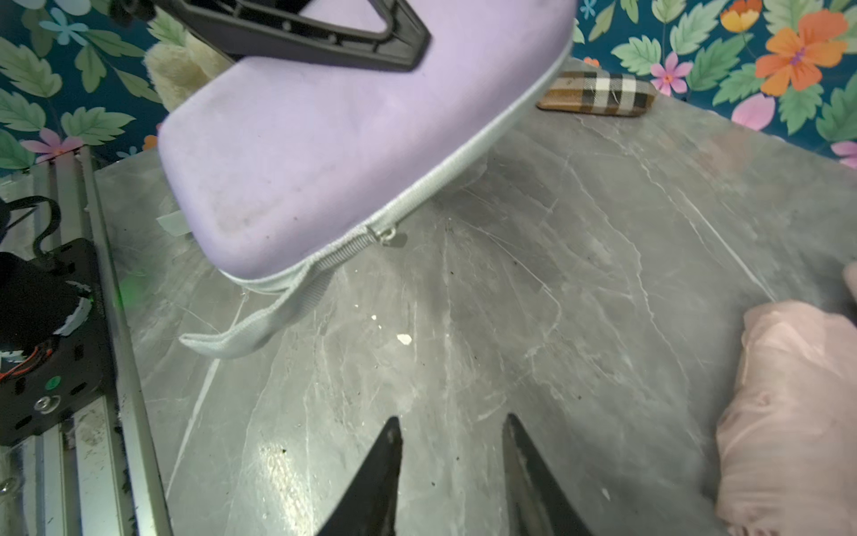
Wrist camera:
Prompt: Vertically, in the gripper's view, how far is the zip slider at (x=387, y=233) from the jaws' center line? Use cm.
Response: 4.3 cm up

Prompt: Test item: indicate whether the zip slider at (x=387, y=233) is located left or right of the gripper.
Response: Left

Prompt: What's the approach distance from the fingertips to the zip slider at (x=387, y=233)? Use cm.
Response: 5.0 cm

Prompt: In its own camera frame, must the tool tip rise or drop to point straight at the lavender sleeve at (x=324, y=139)?
Response: Up

Prompt: The pink umbrella at (x=789, y=417) right of the gripper? Return a boolean.
Response: True

